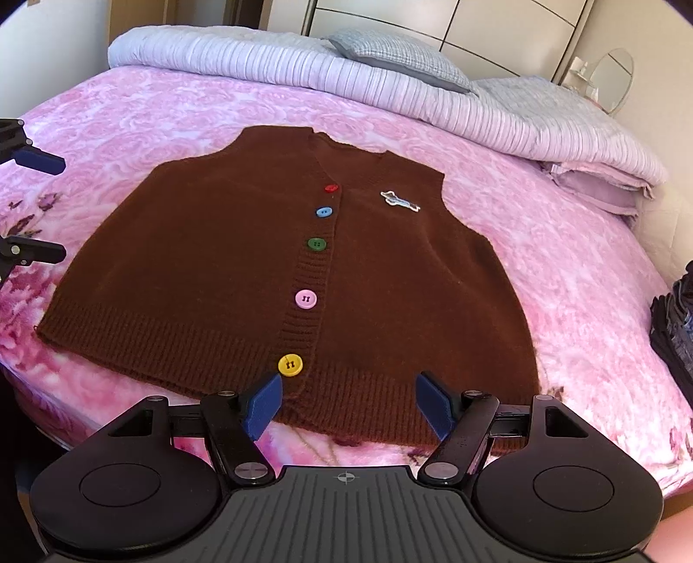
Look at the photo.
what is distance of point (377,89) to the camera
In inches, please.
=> 27.7
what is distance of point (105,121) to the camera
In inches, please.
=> 18.1
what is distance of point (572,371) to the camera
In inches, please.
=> 13.0
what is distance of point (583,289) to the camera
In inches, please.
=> 18.2
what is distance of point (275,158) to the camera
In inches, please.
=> 17.4
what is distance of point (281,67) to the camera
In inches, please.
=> 26.8
